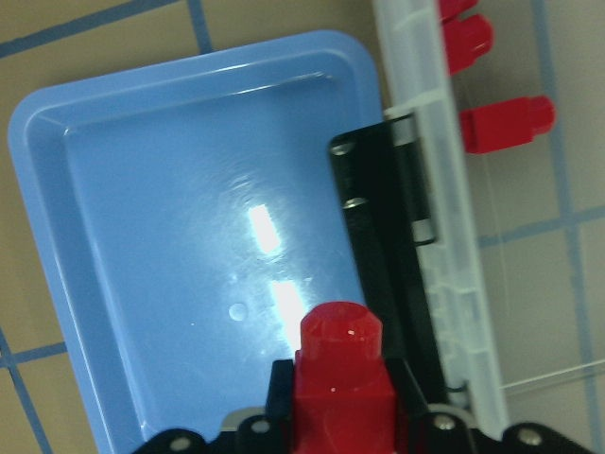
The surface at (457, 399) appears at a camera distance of 20.0 cm.
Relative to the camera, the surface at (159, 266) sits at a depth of 35.4 cm.
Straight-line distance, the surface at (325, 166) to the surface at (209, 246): 11.1 cm.
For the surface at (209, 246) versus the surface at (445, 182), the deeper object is the surface at (209, 246).
